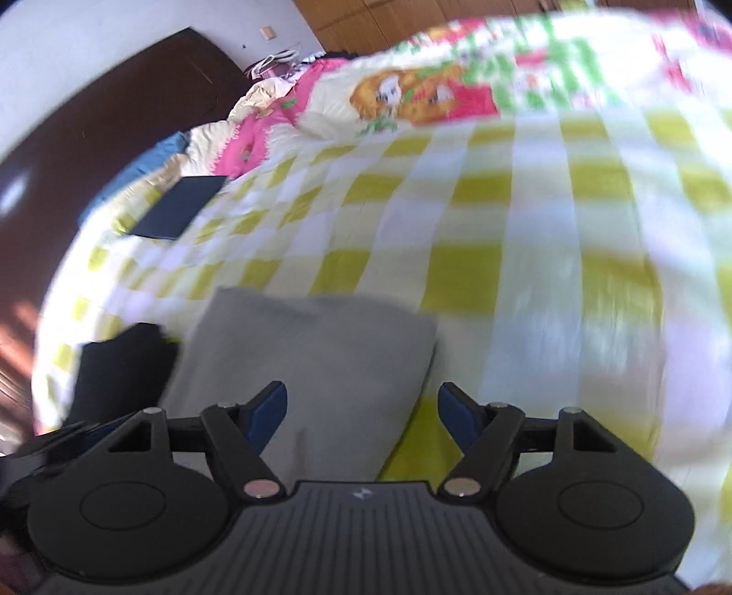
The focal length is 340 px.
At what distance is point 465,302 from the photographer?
0.212m

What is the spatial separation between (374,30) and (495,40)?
1.508m

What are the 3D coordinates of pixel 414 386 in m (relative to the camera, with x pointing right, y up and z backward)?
(0.029, -0.043, -0.172)

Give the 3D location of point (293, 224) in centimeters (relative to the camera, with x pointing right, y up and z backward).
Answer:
(-7.6, 9.1, -38.4)

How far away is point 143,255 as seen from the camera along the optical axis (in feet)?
1.906

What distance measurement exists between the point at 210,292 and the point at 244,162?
0.473 metres

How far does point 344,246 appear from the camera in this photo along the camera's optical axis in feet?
0.999

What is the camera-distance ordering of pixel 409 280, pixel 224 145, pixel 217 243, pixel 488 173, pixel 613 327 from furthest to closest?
pixel 224 145 > pixel 217 243 > pixel 488 173 > pixel 409 280 > pixel 613 327

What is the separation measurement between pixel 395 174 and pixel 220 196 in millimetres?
449

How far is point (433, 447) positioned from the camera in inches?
6.69

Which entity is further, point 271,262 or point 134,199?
point 134,199

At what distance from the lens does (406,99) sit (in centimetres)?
51.0

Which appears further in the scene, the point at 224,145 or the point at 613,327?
the point at 224,145

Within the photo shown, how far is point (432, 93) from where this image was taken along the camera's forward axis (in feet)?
1.551

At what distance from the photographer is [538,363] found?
16.8 cm

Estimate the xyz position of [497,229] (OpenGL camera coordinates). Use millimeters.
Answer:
(103, 55, -235)

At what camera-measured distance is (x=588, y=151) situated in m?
0.243

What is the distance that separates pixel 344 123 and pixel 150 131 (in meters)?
0.746

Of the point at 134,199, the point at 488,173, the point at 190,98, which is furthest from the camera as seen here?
the point at 190,98

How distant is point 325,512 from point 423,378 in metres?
0.135

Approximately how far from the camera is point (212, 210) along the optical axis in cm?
60.6

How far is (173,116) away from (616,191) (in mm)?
1275

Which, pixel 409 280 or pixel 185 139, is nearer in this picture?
pixel 409 280
